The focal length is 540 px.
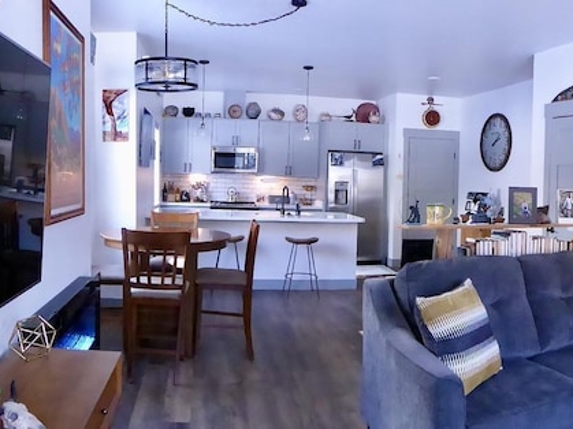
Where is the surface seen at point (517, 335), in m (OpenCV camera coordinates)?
(1.10, 0.58, 2.64)

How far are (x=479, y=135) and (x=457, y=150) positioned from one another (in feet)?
1.64

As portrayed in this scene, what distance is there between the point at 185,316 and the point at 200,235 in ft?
2.28

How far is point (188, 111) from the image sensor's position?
7531mm

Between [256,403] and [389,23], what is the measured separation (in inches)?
124

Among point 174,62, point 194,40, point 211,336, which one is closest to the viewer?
point 174,62

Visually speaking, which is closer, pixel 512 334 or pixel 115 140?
pixel 512 334

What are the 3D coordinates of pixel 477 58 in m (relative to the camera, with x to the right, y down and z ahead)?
(1.96, -1.61, 5.64)

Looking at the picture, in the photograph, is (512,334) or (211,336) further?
(211,336)

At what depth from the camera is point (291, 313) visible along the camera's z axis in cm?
504

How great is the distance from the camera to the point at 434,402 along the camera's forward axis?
1.97 meters

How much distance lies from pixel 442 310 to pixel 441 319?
40 millimetres

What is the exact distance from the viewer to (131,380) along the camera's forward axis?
10.7 ft

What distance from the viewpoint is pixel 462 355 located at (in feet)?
7.43

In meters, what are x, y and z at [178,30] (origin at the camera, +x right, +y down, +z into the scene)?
(-0.96, -1.63, 4.70)

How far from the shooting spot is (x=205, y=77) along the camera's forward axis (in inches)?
271

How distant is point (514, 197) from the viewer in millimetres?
3927

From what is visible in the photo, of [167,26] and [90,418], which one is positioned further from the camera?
[167,26]

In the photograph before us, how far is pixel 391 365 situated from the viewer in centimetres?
231

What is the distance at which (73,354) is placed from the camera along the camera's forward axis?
1848 millimetres

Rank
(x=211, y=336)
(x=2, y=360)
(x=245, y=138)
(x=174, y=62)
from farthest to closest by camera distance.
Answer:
(x=245, y=138)
(x=211, y=336)
(x=174, y=62)
(x=2, y=360)

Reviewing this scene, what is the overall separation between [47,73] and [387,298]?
175 centimetres

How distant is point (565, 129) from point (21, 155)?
16.5 feet
